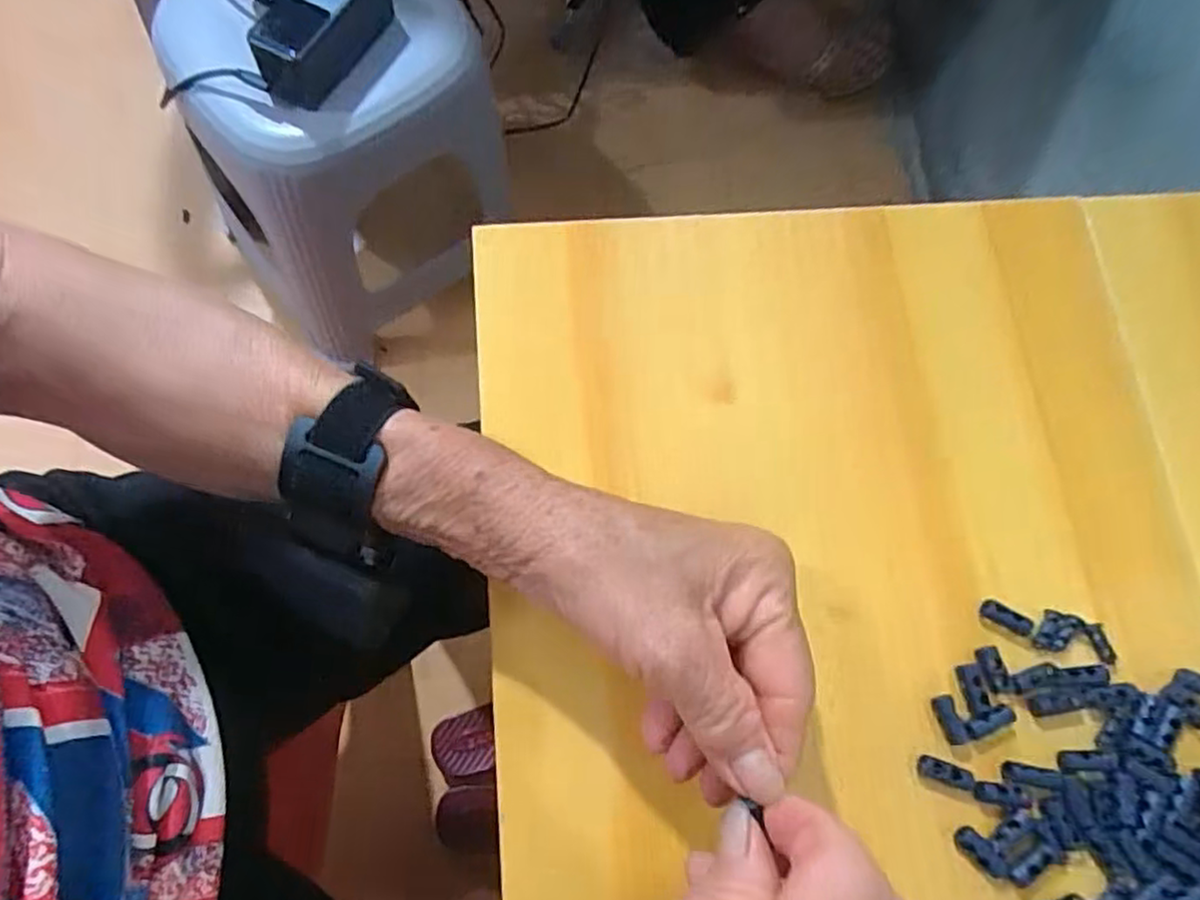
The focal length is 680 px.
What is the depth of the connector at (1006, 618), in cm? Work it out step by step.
Opposite edges: (980, 605), (1033, 631)
Real span ≈ 2.4 cm
Apparent span = √((1033 - 980)² + (631 - 605)²) = 59 px
Distance = focal length × real span / apparent span = 680 × 2.4 / 59 = 27.7 cm
